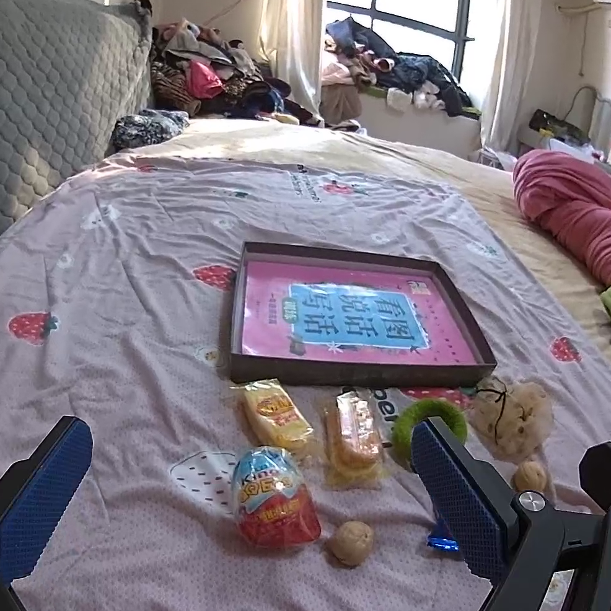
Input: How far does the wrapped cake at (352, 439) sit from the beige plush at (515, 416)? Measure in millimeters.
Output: 170 mm
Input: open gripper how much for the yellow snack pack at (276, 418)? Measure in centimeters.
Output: 4.4 cm
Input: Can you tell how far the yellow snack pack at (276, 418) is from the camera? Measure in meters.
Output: 0.310 m
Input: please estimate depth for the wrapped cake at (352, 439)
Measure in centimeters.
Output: 29.3 cm
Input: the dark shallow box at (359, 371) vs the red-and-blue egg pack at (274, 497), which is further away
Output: the dark shallow box
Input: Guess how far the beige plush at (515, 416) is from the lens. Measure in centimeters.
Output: 29.4 cm
